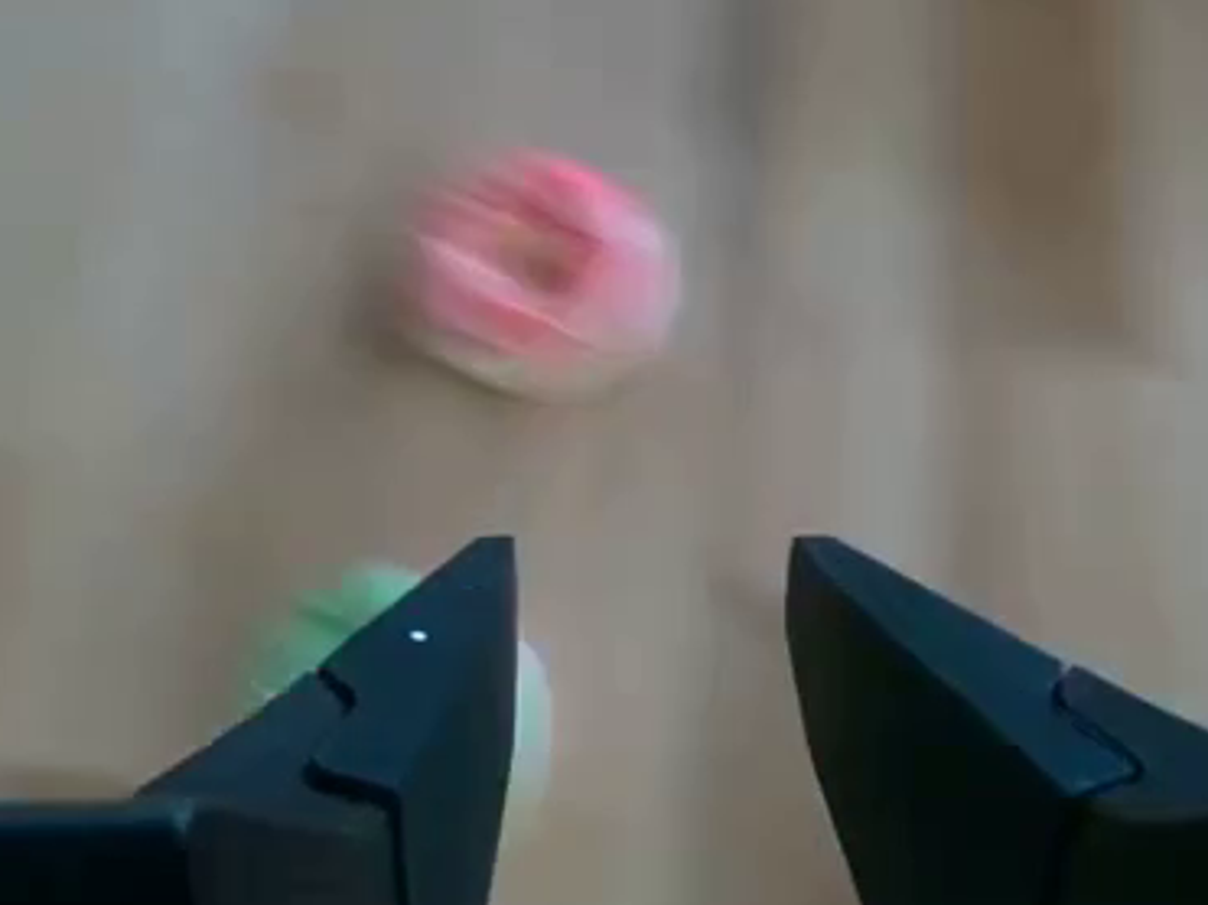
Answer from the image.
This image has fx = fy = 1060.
Looking at this photo, what's the depth of the pink donut @ x=545, y=275? A rough figure will do.
Answer:
The camera is 21cm from the pink donut @ x=545, y=275.
From this photo, how wide is the pink donut @ x=545, y=275? A rough figure will do.
Answer:
Something like 5cm.
